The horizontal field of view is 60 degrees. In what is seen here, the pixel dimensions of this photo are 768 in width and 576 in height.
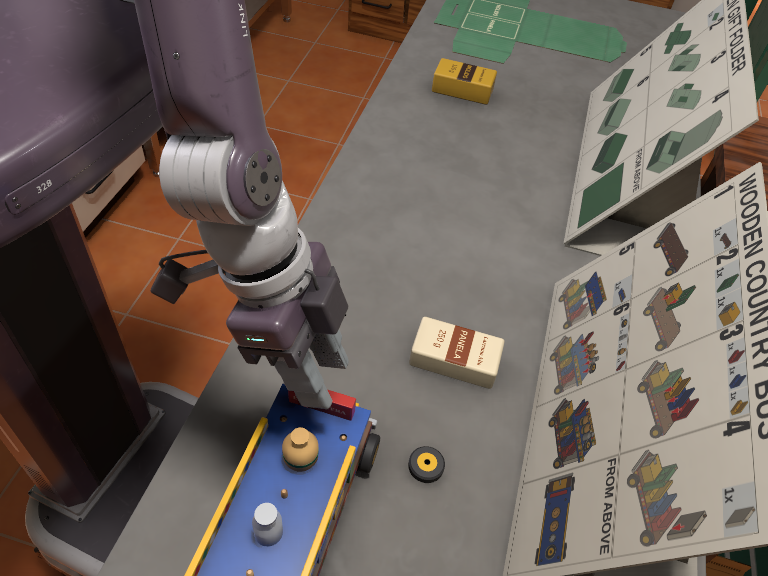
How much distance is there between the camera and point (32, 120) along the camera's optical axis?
21.16 inches

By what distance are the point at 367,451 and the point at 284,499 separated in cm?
14.1

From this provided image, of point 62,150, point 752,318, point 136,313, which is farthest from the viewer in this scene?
point 136,313

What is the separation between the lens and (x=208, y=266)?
515mm

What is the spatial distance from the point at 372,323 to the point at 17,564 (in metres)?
1.111

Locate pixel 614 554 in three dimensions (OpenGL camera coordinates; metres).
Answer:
(0.195, -0.226, -0.566)

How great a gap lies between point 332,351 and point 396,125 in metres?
0.646

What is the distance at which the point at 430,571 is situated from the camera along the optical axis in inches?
26.35

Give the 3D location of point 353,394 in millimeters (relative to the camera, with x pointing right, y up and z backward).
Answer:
(-36, -127, -795)

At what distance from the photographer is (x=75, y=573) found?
1280 mm

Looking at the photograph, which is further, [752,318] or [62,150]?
[752,318]

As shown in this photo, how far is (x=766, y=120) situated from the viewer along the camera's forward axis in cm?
115.0

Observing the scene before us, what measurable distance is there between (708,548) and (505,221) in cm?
59.4

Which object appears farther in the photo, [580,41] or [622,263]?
[580,41]

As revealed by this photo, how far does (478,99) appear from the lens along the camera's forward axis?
3.933 ft

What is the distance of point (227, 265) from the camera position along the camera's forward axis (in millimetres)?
474

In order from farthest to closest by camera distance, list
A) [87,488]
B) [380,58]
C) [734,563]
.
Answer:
[380,58]
[87,488]
[734,563]

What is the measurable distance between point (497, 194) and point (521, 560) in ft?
1.877

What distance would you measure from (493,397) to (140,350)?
128.5 cm

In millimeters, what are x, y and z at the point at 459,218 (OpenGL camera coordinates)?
(114, 105, -1006)

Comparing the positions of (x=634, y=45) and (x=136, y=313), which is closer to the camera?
(x=634, y=45)

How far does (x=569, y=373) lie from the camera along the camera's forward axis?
2.538 feet

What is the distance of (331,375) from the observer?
0.810 metres
